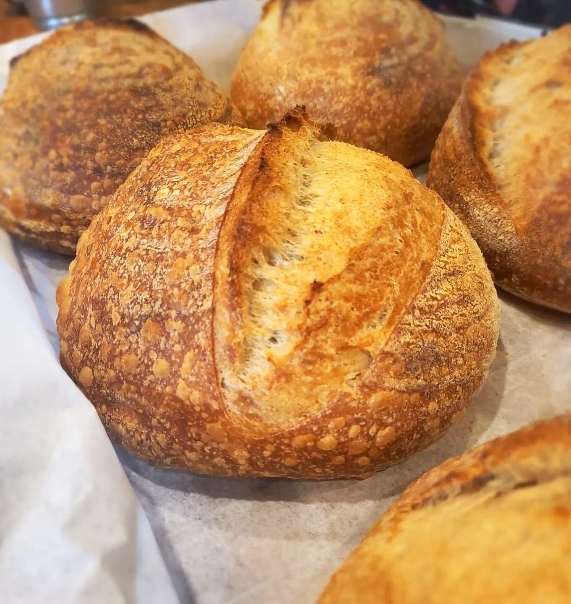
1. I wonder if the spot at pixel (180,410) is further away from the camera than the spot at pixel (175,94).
no
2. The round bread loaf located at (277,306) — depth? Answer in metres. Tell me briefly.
Roughly 0.419 m from the viewpoint.
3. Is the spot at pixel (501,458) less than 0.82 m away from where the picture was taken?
yes
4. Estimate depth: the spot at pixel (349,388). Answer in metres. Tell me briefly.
0.417 m or so.
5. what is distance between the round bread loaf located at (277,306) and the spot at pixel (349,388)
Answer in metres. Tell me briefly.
Around 0.051 m, point to point.
